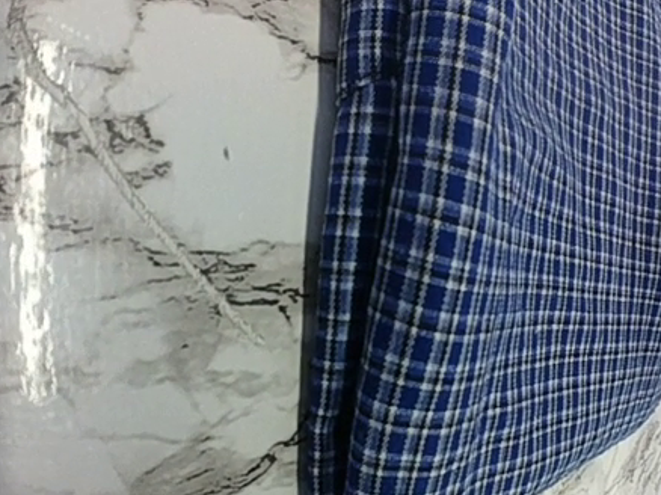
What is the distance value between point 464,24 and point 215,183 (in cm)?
5.1

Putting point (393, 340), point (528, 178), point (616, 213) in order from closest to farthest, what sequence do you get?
point (393, 340), point (528, 178), point (616, 213)

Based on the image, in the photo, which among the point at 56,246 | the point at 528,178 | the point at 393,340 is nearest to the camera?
the point at 56,246

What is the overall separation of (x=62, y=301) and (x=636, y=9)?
7.28 inches

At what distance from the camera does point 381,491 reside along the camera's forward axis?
0.09m

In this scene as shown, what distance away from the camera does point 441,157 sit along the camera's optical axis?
0.08 metres

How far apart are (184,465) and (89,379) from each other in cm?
2.3

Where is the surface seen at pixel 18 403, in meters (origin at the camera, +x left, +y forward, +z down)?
(0.046, 0.062, 0.022)

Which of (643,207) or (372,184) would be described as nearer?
(372,184)

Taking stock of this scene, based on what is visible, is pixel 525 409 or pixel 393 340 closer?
pixel 393 340

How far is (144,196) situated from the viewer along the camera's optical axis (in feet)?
0.25

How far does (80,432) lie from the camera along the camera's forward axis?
6.8cm

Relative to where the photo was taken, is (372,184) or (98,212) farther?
(372,184)

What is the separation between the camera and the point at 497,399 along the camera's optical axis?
0.11 metres

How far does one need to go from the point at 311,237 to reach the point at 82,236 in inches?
1.69

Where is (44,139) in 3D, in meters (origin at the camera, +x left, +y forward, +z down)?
(0.041, 0.065, -0.016)

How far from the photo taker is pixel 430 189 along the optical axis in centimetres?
8.4

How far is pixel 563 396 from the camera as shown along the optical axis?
13.3 centimetres

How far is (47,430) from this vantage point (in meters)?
0.07

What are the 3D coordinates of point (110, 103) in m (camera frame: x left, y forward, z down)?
(0.033, 0.071, -0.022)

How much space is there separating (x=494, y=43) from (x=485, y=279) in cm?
4.3

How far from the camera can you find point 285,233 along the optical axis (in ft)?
0.30
